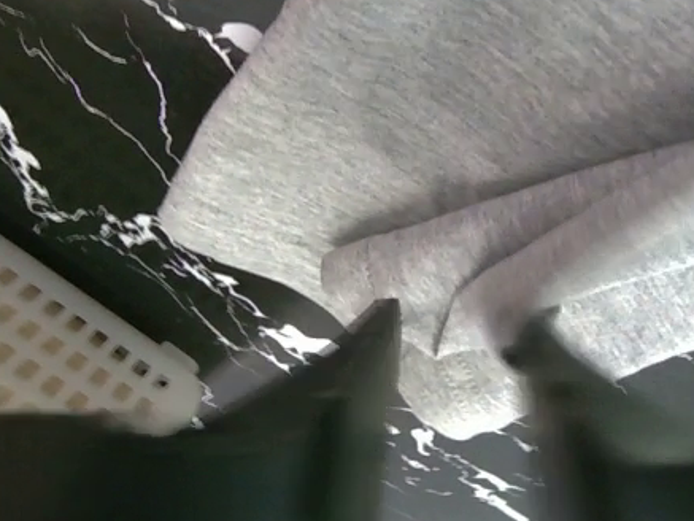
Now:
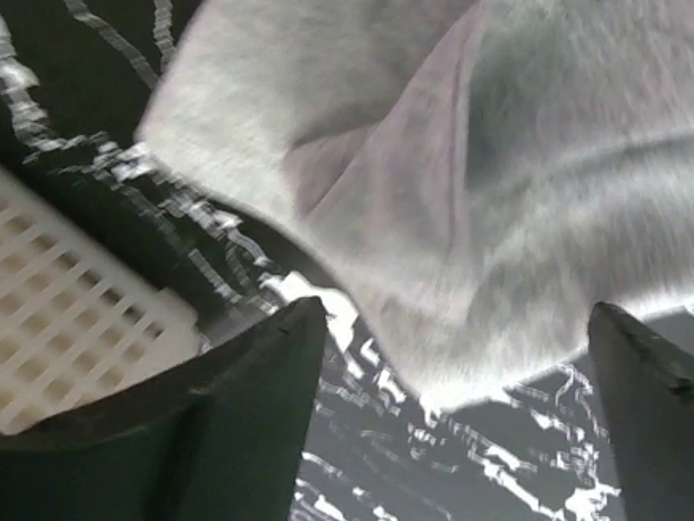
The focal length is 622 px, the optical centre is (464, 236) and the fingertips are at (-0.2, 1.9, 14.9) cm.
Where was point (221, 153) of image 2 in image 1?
[233, 231]
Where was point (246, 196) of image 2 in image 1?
[258, 266]
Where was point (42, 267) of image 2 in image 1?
[54, 331]
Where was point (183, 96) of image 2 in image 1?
[194, 184]
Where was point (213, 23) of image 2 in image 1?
[219, 123]
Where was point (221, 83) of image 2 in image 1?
[229, 173]
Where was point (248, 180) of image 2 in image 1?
[258, 252]
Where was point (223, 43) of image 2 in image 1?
[229, 140]
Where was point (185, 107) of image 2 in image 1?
[196, 193]
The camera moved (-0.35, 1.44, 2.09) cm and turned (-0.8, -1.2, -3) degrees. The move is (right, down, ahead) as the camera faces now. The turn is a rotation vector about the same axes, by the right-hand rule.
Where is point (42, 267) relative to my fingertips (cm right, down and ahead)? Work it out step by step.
In image 1: (54, 331)
Lens distortion: small
Corrected for the turn = (54, 331) rotated by (0.8, 1.2, 3) degrees = (69, 300)
Disparity in y = 300 - 267 = 33 px
Pixels from centre = 300 - 236 = 64 px
Depth = (focal length * move down - pixels from centre * move ahead) / disparity = (622 * 1.44 - 64 * 2.09) / 33 = (895.68 - 133.76) / 33 = 761.92 / 33 = 23.1 cm
Right of the camera ~ -15.9 cm
Down from the camera ~ 1.2 cm
Offset = (right, down, depth) - fingertips = (-15.9, 1.2, 23.1) - (-0.2, 1.9, 14.9) = (-15.7, -0.7, 8.2) cm
Between the fingers? no
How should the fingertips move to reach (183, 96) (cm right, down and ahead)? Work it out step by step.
In image 1: (194, 184)
Lens distortion: small
Corrected for the turn = (194, 184) rotated by (0.8, 1.2, 3) degrees = (212, 162)
Disparity in y = 162 - 96 = 66 px
Pixels from centre = 162 - 236 = -74 px
Depth = (focal length * move down - pixels from centre * move ahead) / disparity = (622 * 1.44 - (-74) * 2.09) / 66 = (895.68 - (-154.66)) / 66 = 1050.34 / 66 = 15.9 cm
Right of the camera = (x - centre x) * depth / focal length = (183 - 464) * 15.9 / 622 = -7.2 cm
Down from the camera = (y - centre y) * depth / focal length = (96 - 236) * 15.9 / 622 = -3.6 cm
Offset = (right, down, depth) - fingertips = (-7.2, -3.6, 15.9) - (-0.2, 1.9, 14.9) = (-7.0, -5.5, 1.0) cm
Between the fingers? no
